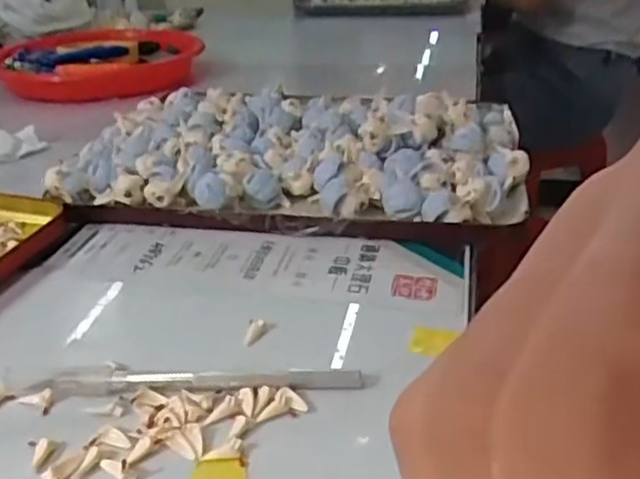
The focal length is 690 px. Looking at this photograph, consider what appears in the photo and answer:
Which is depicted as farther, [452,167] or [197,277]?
[452,167]

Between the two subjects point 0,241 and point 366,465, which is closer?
point 366,465

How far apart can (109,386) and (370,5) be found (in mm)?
864

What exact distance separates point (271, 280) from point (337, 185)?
0.076 metres

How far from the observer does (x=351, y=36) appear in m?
1.104

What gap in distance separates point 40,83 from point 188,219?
0.318 meters

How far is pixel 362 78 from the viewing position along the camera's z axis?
2.734 ft

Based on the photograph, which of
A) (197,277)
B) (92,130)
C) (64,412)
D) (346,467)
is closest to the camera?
(346,467)

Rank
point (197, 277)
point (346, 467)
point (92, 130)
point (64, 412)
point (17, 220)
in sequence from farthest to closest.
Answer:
point (92, 130) → point (17, 220) → point (197, 277) → point (64, 412) → point (346, 467)

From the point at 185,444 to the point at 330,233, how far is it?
176mm

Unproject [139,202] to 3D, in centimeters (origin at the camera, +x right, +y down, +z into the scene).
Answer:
(-10.9, -2.3, 41.6)

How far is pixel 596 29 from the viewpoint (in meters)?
1.289

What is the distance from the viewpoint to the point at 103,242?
0.406 m

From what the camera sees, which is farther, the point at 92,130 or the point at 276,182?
the point at 92,130

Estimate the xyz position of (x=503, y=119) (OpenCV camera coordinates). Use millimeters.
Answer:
(134, -87, 509)

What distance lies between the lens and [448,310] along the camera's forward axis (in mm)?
338

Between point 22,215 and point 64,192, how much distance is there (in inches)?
1.19

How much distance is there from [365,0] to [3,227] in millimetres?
760

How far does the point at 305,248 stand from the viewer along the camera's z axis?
1.290 feet

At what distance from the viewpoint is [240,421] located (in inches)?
10.46

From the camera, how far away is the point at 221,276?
36.8 centimetres

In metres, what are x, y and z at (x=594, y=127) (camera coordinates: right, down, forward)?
(0.512, -0.209, 1.311)

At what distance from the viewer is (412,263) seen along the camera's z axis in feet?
1.237
